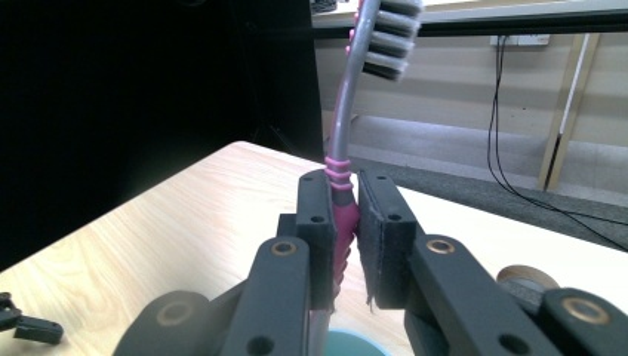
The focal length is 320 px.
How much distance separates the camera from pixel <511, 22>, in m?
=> 0.767m
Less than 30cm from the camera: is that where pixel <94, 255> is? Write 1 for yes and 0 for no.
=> 0
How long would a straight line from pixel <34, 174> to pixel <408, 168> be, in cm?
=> 147.8cm
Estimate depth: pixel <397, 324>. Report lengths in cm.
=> 28.1cm
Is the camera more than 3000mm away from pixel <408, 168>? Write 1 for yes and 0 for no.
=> 0
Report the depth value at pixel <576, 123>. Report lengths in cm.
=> 109.9cm
